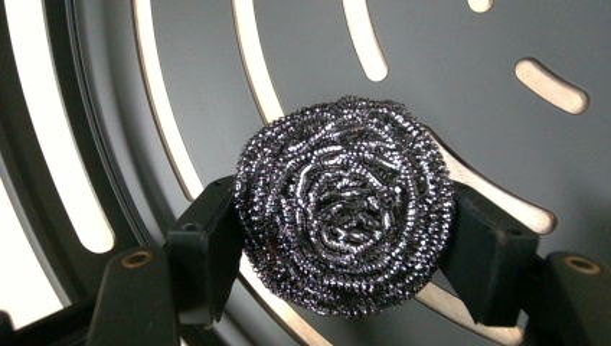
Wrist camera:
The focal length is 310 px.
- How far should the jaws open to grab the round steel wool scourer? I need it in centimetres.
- Around 4.6 cm.
